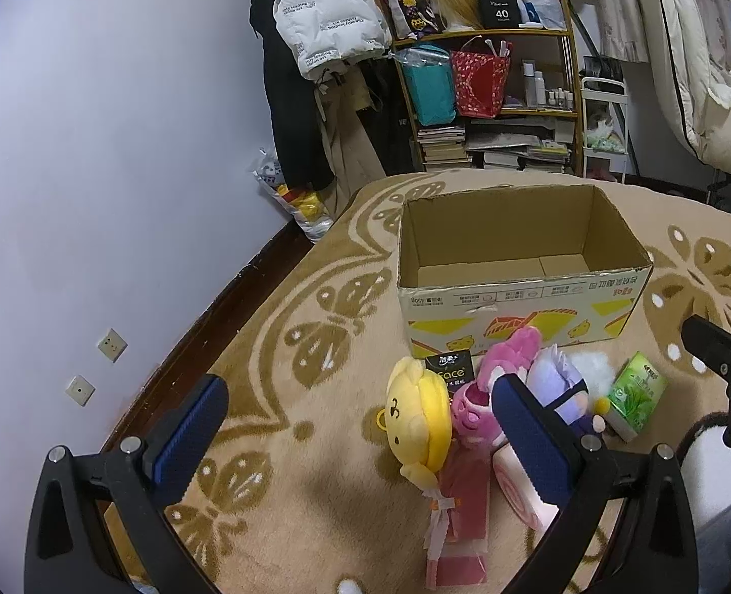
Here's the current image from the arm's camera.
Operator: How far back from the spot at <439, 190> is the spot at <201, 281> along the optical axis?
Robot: 500 millimeters
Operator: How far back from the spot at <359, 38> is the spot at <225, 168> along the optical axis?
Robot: 391 millimeters
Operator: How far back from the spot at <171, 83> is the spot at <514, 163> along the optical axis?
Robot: 324 millimeters
